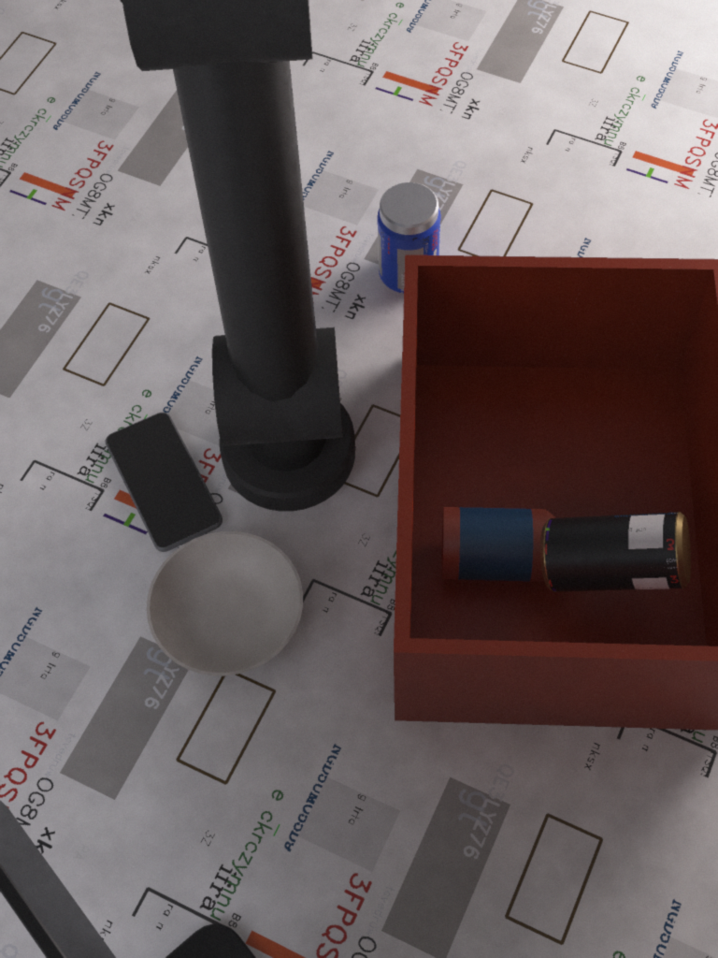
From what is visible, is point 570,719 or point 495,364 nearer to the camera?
point 570,719

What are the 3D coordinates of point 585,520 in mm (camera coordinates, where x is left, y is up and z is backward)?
(-199, -37, -1128)

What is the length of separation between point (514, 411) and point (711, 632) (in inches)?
12.02

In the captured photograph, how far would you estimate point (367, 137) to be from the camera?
4.974 ft

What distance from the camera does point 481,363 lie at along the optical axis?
4.419ft

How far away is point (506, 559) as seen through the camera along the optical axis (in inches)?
46.48

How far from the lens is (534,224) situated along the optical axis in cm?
144.6

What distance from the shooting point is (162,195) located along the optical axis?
1482mm

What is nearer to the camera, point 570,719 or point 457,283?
point 570,719

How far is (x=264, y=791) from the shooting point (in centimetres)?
114.2

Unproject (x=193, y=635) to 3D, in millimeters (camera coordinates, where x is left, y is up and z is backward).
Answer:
(157, -148, -1212)

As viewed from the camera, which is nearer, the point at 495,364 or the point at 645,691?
the point at 645,691

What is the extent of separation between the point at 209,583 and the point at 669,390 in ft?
1.680

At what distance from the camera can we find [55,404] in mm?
1348

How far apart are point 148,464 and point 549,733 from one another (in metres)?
0.477

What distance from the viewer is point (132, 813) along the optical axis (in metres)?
1.137

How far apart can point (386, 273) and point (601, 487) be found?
330 millimetres
